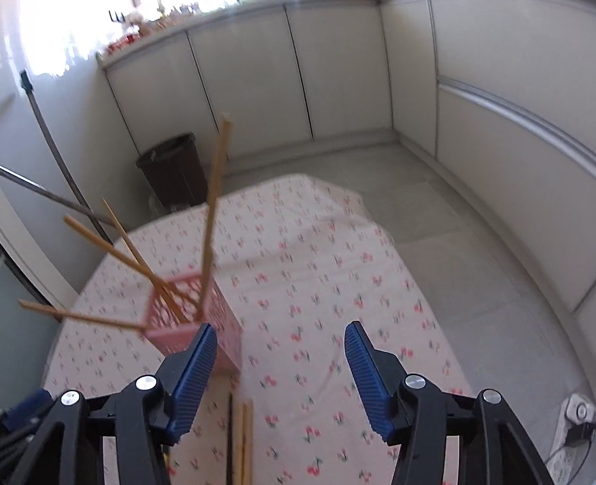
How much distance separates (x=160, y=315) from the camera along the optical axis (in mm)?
257

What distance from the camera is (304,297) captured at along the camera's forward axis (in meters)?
0.347

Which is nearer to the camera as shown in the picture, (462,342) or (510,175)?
(462,342)

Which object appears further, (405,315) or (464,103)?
(464,103)

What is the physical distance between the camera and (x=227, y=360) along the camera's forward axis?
0.262 metres

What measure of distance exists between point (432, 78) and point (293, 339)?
0.934 metres

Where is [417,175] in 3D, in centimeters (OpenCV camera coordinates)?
(47.9, -27.1, 101.3)

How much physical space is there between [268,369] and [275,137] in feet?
3.589

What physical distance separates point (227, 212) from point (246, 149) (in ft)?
2.532

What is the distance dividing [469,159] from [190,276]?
841 mm

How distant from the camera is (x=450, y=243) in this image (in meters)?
0.715

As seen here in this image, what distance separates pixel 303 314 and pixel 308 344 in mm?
43

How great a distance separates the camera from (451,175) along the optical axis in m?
0.889

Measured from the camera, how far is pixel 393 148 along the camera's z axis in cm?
123.0

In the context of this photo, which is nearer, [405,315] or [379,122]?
[405,315]

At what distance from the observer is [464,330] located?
516 mm

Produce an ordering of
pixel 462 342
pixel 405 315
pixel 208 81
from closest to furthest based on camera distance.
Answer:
pixel 405 315
pixel 462 342
pixel 208 81

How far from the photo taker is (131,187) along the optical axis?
997 millimetres

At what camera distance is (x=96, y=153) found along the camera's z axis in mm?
768

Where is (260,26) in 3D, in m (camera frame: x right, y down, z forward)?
(-0.129, -0.867, 0.840)

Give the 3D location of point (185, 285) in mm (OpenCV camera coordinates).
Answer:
(-124, 47, 283)

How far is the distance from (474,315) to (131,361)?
69.0 cm

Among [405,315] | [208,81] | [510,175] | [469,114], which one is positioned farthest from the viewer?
[208,81]
